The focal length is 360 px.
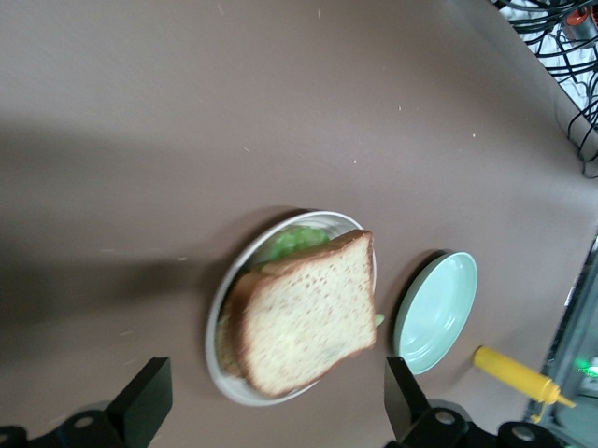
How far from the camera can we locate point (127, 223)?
249mm

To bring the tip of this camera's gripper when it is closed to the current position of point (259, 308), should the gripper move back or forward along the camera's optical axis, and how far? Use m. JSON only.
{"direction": "forward", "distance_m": 0.099}

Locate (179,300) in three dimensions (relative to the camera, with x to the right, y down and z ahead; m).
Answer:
(-0.099, 0.058, 0.292)

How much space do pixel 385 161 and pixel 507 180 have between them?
0.344 metres

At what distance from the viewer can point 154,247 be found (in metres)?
0.266

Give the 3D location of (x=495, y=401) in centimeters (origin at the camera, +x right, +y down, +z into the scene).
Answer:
(54.2, 48.7, 100.5)

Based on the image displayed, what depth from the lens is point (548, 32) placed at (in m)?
0.555

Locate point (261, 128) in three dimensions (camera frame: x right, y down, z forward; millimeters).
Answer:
(-33, -81, 294)

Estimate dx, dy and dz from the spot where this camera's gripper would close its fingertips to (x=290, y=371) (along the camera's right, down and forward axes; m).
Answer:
(0.000, 0.056, 0.136)

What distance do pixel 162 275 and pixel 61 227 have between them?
7.7cm

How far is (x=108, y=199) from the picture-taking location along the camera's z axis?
236mm

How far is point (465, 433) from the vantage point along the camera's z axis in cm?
9.8

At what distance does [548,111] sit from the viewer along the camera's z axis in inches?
25.76

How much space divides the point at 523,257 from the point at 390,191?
0.550 metres

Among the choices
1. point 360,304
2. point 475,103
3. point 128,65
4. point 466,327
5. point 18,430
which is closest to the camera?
point 18,430

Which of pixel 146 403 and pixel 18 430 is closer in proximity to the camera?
pixel 18 430

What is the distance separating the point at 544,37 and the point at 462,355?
582 millimetres

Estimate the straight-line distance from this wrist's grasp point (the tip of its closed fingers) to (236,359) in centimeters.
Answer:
12.1

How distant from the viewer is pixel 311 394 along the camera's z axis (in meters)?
0.441

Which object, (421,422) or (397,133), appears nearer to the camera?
(421,422)

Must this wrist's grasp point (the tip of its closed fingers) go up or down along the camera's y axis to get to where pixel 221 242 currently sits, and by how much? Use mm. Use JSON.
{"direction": "up", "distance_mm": 51}

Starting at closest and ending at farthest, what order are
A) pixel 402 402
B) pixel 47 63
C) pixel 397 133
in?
pixel 402 402
pixel 47 63
pixel 397 133

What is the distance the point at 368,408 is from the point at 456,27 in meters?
0.527

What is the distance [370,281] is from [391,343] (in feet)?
0.794

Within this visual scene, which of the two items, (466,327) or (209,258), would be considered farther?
(466,327)

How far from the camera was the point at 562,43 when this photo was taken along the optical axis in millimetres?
598

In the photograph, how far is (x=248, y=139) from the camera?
0.289 metres
